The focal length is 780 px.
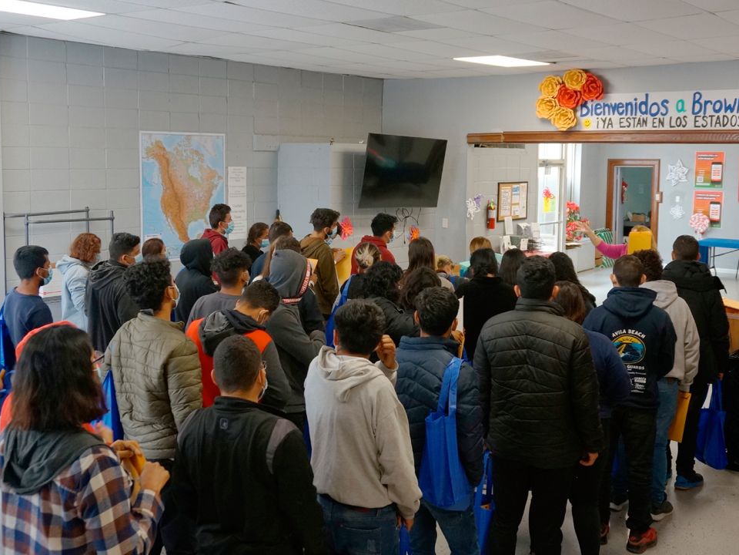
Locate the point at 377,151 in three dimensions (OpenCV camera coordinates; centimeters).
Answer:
(9, -142, 877)

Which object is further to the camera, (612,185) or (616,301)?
(612,185)

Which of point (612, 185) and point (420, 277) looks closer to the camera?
point (420, 277)

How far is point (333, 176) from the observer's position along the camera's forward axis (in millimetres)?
8535

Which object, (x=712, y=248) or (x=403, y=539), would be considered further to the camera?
(x=712, y=248)

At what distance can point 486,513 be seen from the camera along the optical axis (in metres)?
3.56

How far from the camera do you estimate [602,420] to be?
3.81 metres

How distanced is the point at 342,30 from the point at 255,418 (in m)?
4.30

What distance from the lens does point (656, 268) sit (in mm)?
4460

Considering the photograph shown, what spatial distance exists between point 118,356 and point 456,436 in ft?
4.55

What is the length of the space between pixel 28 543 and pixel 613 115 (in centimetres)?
730

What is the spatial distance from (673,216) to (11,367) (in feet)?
46.3

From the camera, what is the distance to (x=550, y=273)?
3215 mm

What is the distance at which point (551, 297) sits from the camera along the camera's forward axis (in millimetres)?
3384

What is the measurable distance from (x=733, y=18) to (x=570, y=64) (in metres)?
2.70

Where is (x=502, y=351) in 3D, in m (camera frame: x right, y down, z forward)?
(0.55, 0.31, 3.25)

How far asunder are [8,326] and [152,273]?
1585 millimetres

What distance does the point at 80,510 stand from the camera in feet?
6.43

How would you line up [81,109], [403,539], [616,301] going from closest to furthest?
[403,539]
[616,301]
[81,109]

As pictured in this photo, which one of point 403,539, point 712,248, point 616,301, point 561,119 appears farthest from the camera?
point 712,248

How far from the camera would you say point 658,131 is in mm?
7758

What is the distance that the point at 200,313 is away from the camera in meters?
3.85

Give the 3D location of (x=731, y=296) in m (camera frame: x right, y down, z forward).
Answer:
(5.90, 0.31, 12.64)
